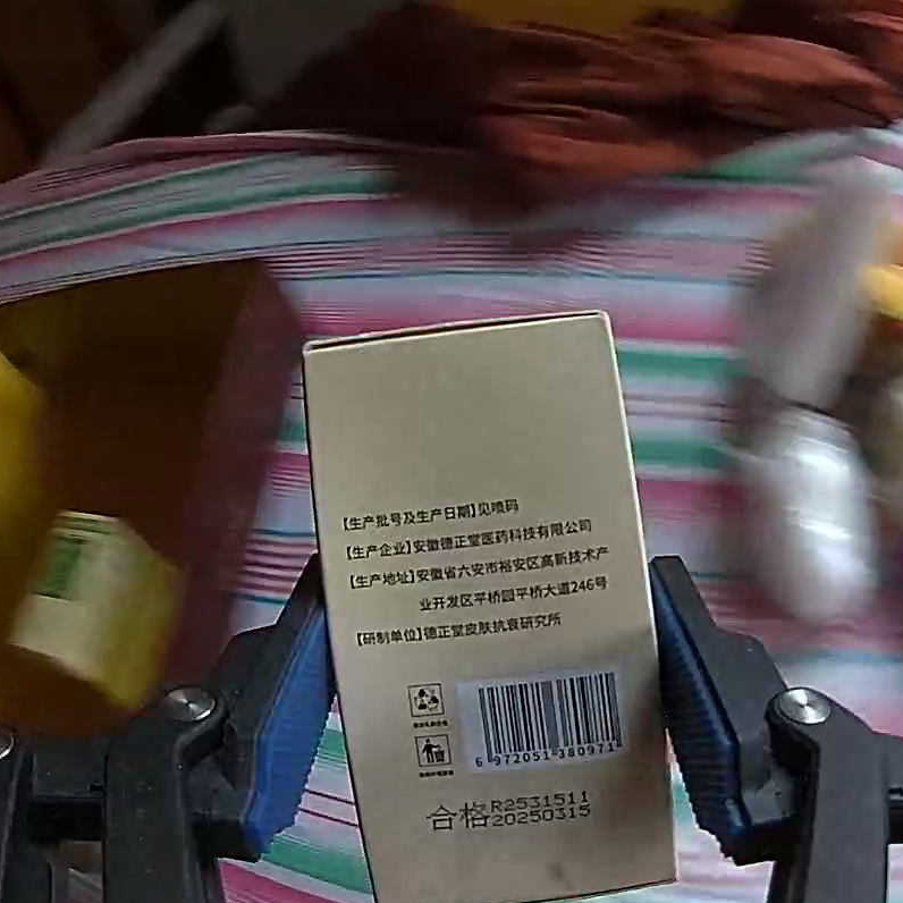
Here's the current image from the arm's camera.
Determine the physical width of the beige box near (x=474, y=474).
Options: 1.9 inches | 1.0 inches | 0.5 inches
1.9 inches
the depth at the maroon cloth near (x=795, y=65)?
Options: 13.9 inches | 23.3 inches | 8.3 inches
13.9 inches
